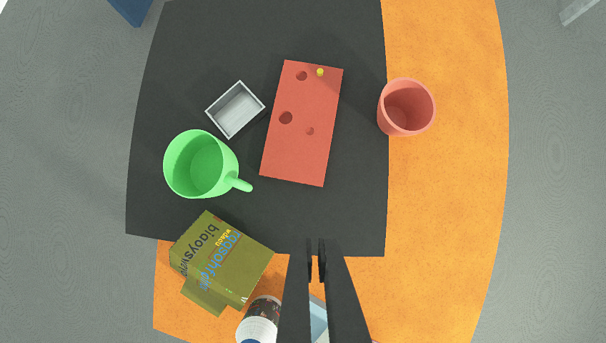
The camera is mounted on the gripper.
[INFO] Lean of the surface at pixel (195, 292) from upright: 90°
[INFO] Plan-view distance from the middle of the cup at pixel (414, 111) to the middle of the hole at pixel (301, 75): 15.1 cm
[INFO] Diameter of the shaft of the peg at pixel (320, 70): 0.9 cm
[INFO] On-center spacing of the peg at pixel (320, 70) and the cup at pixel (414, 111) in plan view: 12.9 cm
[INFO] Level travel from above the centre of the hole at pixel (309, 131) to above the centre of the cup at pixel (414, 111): 12.7 cm
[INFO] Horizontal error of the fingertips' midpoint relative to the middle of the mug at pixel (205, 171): 16.0 cm
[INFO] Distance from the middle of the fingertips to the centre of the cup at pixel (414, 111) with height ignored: 18.9 cm
